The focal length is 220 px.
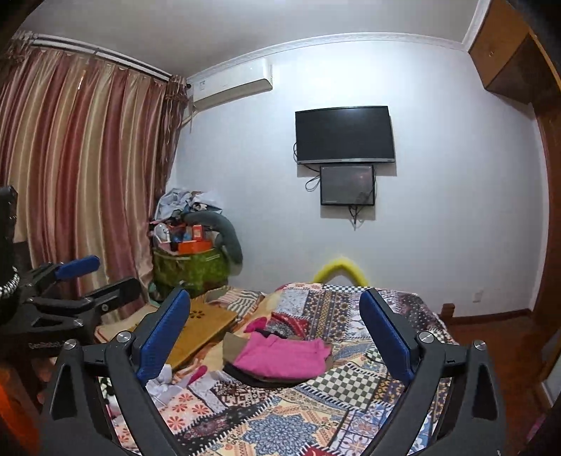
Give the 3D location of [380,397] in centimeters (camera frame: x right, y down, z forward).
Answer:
(24.4, 40.0, 36.4)

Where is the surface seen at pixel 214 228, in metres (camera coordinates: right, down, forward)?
(-0.557, 0.006, 1.784)

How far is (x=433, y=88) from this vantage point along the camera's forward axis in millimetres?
1175

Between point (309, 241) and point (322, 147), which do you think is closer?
point (322, 147)

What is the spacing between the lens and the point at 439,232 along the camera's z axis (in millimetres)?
1326

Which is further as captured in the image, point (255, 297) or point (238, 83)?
point (238, 83)

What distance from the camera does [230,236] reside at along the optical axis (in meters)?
1.82

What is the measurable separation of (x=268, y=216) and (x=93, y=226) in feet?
4.75

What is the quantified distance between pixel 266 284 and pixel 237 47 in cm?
230.6

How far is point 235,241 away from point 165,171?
1068 millimetres

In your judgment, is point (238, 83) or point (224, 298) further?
point (238, 83)

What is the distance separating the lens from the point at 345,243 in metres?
1.60

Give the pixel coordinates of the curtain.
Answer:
(79,175)

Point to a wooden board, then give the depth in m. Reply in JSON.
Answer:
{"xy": [206, 324], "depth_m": 0.826}

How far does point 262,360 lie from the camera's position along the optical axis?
1.773 feet

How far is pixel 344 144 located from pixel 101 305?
1.62m

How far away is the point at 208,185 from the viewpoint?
2010mm

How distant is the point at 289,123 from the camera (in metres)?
1.67

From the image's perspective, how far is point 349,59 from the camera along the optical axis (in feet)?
4.57
